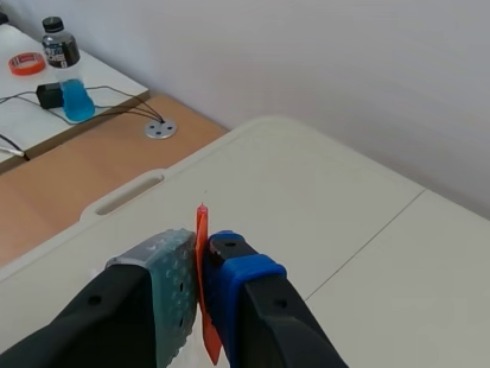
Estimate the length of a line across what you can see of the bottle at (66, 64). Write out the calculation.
Real span ≈ 22.6 cm
Edge pixels: (50, 16), (85, 120)
Span in the image = √((85 - 50)² + (120 - 16)²) = 110 px
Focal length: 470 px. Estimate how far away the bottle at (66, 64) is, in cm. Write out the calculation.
Distance = focal length · real span / span in the image = 470 · 22.6 / 110 = 96.6 cm
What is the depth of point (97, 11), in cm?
115.0
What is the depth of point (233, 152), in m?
0.65
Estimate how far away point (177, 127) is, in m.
1.06
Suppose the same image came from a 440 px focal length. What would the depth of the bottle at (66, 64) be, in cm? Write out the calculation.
Distance = focal length · real span / span in the image = 440 · 22.6 / 110 = 90.4 cm
